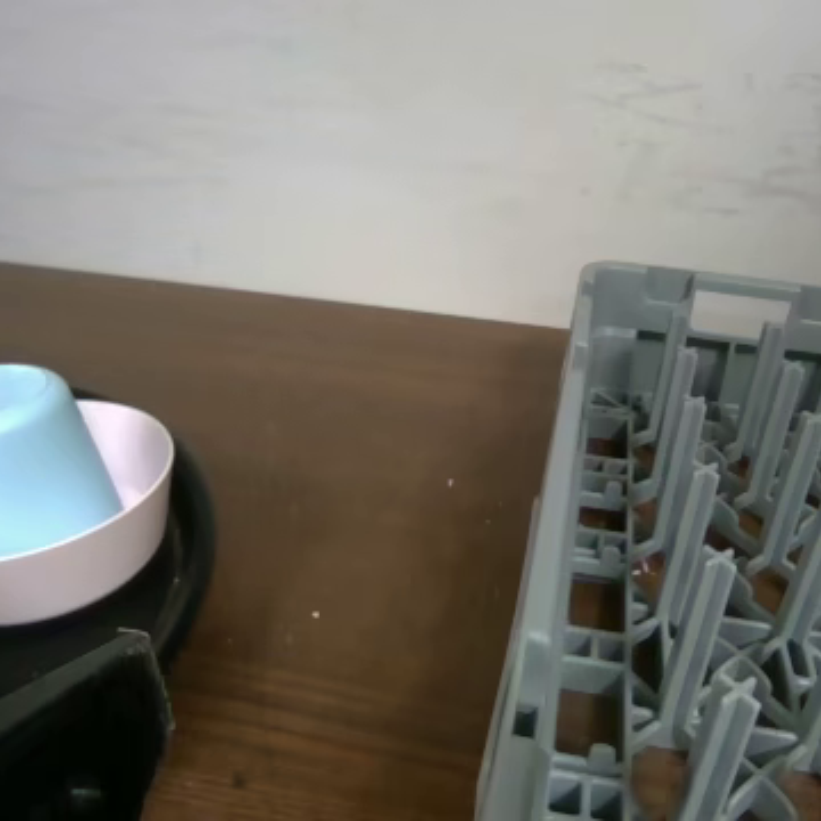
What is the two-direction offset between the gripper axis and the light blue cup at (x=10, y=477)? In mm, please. 197 mm to the left; 72 mm down.
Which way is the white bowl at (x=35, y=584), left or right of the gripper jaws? Left.
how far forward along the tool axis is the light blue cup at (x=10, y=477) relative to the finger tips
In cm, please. Approx. 17.5 cm.
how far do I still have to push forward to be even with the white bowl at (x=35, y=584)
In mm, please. Approx. 157 mm.
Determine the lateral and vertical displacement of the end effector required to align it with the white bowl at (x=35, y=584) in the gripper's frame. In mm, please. 186 mm to the left; 109 mm down.
